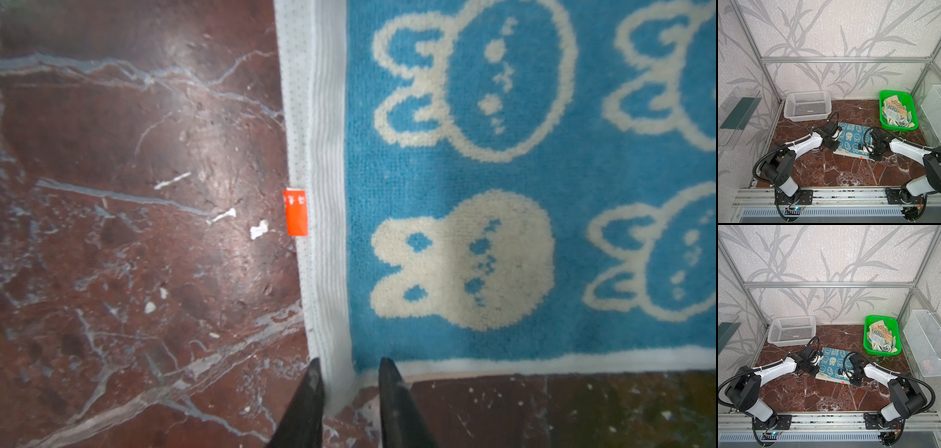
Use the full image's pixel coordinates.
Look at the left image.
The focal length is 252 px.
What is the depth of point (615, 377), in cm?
11.2
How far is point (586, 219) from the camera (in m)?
0.091
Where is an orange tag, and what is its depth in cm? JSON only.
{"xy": [297, 212], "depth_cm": 9.0}
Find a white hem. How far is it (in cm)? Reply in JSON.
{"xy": [332, 349], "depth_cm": 9.3}
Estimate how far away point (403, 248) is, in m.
0.093
